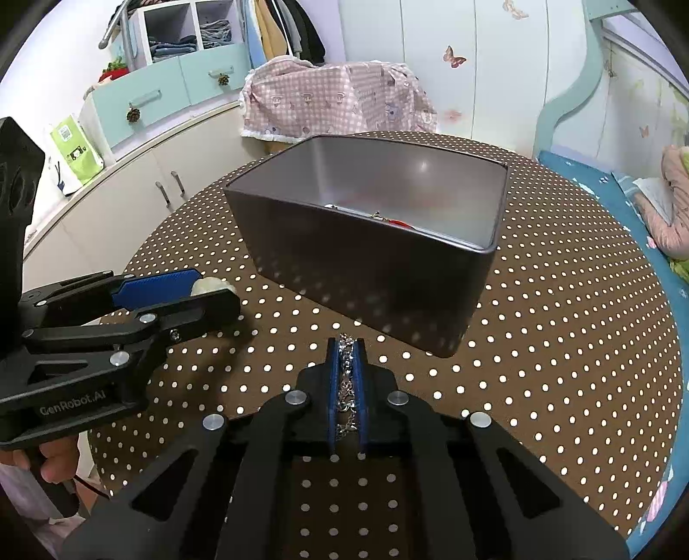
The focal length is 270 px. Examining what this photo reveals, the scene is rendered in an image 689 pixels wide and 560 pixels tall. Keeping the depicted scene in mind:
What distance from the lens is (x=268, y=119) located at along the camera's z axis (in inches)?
36.30

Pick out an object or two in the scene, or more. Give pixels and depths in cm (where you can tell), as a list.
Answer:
- pendant (209,285)
- silver chain (346,381)
- dark open metal tin (366,276): 11.4 cm

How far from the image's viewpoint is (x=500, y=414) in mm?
97

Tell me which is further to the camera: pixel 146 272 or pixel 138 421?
pixel 146 272

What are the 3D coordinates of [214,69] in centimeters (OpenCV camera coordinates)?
(-54.0, -87.6, 74.1)

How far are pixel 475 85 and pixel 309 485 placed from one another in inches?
63.97

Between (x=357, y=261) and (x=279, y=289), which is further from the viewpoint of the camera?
(x=279, y=289)

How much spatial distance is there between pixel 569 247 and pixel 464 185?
0.12 metres

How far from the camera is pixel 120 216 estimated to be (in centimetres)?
59.5

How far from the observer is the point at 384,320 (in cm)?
13.0

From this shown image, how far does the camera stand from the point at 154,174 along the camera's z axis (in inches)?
26.14

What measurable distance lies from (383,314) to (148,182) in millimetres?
907

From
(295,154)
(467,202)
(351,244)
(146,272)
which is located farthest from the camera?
(146,272)

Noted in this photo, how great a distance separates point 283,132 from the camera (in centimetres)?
95.2

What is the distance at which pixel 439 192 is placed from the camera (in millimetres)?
162

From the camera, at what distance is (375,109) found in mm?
908

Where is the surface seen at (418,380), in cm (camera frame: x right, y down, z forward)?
(3.6, 4.8, 11.7)

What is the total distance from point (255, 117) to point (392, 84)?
1.982 ft
